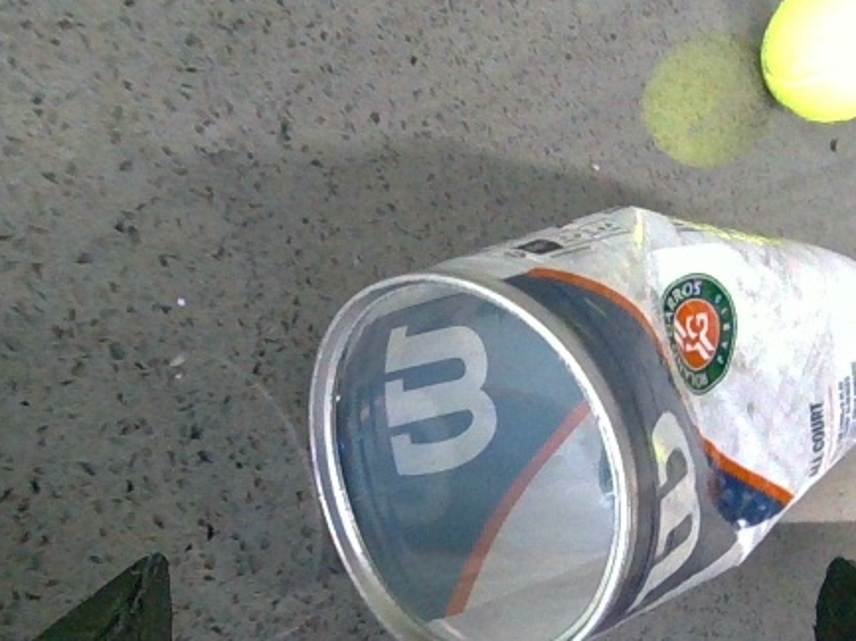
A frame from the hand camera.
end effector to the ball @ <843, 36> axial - 12 inches
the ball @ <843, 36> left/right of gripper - right
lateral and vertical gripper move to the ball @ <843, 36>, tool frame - right: 7 inches / up: 2 inches
